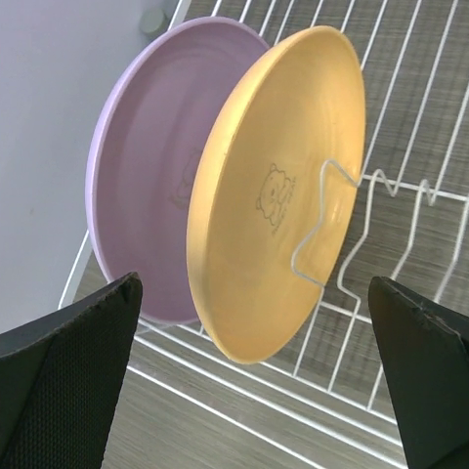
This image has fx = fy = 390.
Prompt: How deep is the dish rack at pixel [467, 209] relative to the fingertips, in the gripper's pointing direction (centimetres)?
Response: 12.2 centimeters

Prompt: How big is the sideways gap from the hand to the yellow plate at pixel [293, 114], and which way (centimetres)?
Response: Right: 2.0 centimeters

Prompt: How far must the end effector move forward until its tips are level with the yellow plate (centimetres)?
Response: 11.7 centimeters

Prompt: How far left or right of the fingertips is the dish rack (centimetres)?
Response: Right: 15.9 centimeters

